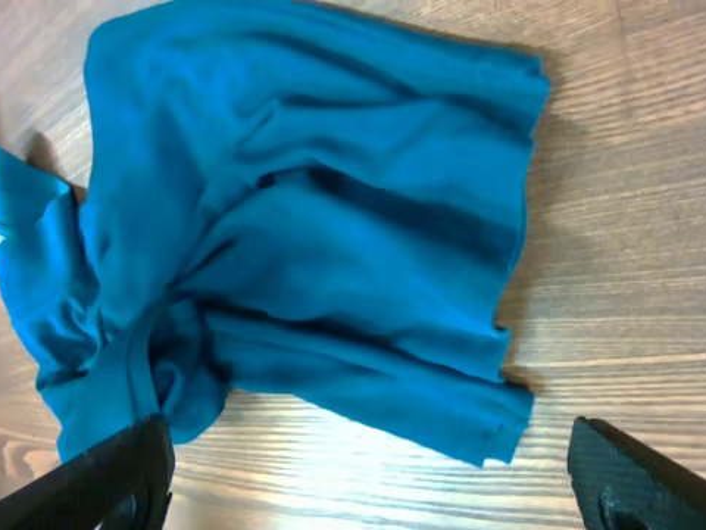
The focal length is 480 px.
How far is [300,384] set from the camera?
0.37 m

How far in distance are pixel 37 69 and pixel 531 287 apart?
451 mm

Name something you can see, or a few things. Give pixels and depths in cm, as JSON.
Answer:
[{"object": "shirt", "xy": [325, 221], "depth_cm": 29.1}]

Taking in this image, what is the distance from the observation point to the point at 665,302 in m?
0.24

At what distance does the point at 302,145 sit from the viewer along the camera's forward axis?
0.29m

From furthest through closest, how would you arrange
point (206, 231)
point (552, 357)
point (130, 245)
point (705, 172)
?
point (130, 245) > point (206, 231) > point (552, 357) > point (705, 172)

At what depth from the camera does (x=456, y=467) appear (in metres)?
0.35

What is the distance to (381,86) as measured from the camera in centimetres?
26.5

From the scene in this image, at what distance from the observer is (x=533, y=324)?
28.0 cm

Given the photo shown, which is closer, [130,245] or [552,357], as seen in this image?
[552,357]

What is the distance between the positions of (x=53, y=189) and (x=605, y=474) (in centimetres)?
50.6

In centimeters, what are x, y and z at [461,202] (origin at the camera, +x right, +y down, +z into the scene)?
(6.0, -3.4, 25.8)

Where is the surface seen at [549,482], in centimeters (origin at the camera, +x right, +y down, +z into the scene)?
(13.2, 14.5, 31.1)

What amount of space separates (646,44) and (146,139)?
32.9 centimetres

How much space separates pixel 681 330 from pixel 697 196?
0.07m

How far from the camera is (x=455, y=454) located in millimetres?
327

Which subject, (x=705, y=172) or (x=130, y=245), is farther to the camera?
(x=130, y=245)

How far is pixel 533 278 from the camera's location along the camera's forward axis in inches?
10.67
